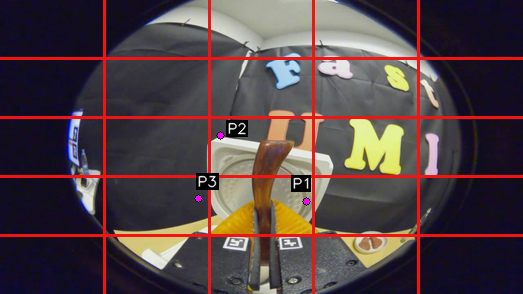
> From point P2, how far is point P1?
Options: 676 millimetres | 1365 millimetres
676 millimetres
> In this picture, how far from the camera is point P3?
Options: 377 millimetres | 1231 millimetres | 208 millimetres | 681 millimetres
681 millimetres
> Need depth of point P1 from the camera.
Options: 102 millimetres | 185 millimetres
185 millimetres
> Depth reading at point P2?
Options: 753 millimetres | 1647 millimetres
753 millimetres
